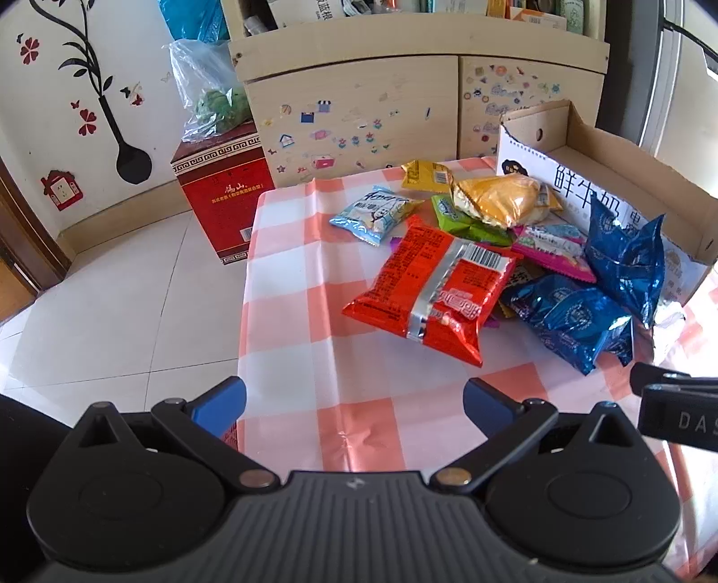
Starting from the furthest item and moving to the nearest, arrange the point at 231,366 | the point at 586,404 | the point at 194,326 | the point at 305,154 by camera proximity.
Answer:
the point at 194,326 > the point at 231,366 > the point at 305,154 > the point at 586,404

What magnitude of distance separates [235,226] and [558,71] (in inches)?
26.70

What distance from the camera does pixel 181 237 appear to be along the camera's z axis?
0.870 meters

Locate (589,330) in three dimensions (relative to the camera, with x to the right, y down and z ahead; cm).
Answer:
(14.5, 1.9, 17.0)

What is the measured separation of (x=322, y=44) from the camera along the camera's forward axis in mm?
300

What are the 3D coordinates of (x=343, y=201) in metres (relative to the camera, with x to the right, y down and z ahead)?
(-0.015, -0.118, 0.388)

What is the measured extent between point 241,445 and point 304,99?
0.376 meters

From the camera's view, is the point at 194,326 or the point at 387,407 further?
the point at 194,326

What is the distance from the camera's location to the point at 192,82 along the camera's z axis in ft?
1.635

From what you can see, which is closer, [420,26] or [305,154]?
[420,26]

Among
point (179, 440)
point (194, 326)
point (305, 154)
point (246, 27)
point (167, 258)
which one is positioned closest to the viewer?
point (179, 440)

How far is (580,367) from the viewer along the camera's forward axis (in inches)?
6.68

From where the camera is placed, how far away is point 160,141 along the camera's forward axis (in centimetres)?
76.7

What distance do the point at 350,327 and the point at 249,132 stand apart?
48.2cm

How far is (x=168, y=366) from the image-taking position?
23.78 inches

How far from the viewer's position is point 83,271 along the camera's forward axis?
2.872ft

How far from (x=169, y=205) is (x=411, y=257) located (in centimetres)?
99.2

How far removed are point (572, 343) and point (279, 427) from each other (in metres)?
0.202

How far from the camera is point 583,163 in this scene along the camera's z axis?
0.378 m

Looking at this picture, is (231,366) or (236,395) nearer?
(236,395)

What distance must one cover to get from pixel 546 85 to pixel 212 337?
741 mm

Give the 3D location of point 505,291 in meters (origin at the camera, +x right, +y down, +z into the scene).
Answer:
(0.110, -0.006, 0.228)

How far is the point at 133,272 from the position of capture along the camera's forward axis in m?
0.813
